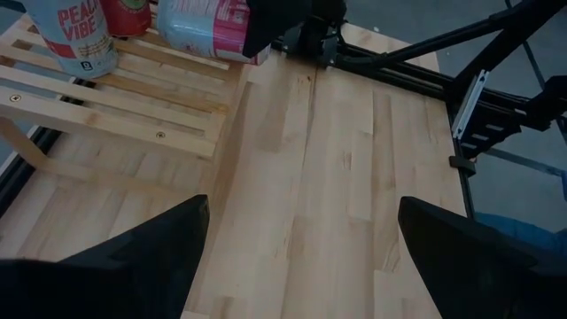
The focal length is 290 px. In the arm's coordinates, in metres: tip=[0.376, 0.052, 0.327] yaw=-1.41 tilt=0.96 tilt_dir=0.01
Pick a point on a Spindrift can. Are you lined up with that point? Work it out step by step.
Spindrift can: at (69, 20)
Spot straight below the gripper: (241, 313)
Gap right in the picture ≈ -0.187 m
Gap up in the picture ≈ 0.194 m
Picture right, in the arm's axes = (cos(yaw), sin(yaw)) = (cos(-1.41), sin(-1.41)) = (0.160, -0.987)
Picture up, in the arm's axes = (-sin(yaw), cos(yaw)) = (0.987, 0.160)
Move = gap right × picture right + gap up × picture up = -0.187 × (0.160, -0.987) + 0.194 × (0.987, 0.160) = (0.162, 0.216) m
Target = tip + move = (0.376, 0.052) + (0.162, 0.216) = (0.538, 0.268) m
Distance to move = √(0.162² + 0.216²) = 0.270 m
Lined up (within 0.02 m)? 0.270 ≥ 0.02, so no
